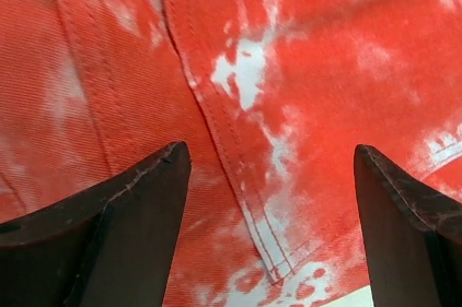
Project the fingertip-to-cloth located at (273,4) vector onto the approach axis: how long is it in cm? Just the number. 6
